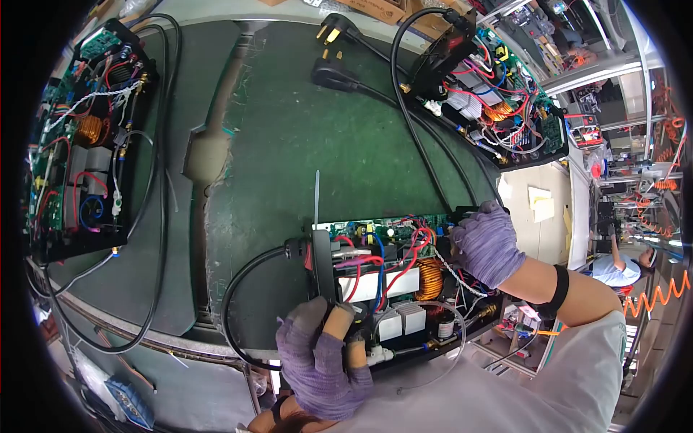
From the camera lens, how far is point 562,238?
34.26 inches

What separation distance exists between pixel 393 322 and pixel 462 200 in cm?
28.2

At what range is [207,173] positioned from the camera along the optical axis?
32.0cm

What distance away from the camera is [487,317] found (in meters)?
0.302

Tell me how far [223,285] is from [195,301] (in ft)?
0.218

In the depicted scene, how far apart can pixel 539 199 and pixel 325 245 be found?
3.165ft

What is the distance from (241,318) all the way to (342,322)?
202 millimetres

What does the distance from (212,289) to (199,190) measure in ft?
0.558

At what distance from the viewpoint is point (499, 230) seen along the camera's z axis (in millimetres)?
248

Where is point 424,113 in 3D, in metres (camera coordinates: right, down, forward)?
(0.124, -0.194, 0.375)

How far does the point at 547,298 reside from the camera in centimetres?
19.6

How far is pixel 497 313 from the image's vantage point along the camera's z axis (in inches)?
11.77

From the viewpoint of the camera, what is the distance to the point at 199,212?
30.1cm

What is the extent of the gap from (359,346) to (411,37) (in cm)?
61.2

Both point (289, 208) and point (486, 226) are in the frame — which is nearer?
point (486, 226)

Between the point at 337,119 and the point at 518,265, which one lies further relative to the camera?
the point at 337,119

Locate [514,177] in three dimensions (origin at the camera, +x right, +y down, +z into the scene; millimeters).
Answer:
(540, -137, 628)

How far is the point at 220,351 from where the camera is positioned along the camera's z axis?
0.266 meters

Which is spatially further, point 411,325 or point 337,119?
point 337,119

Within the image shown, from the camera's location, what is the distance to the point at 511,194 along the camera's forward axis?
62.1 cm

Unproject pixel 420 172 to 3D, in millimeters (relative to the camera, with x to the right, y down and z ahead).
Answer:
(111, -78, 383)
